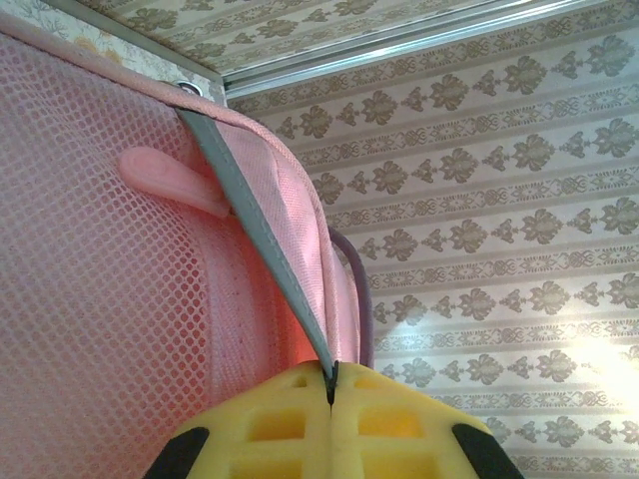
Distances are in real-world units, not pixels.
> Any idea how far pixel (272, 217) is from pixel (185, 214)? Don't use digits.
one inch
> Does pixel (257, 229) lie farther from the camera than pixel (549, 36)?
no
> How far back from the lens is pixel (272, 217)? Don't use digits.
four inches
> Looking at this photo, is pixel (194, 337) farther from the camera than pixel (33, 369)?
yes
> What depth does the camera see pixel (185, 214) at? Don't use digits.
four inches
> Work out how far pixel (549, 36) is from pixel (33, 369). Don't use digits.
thirty-four inches
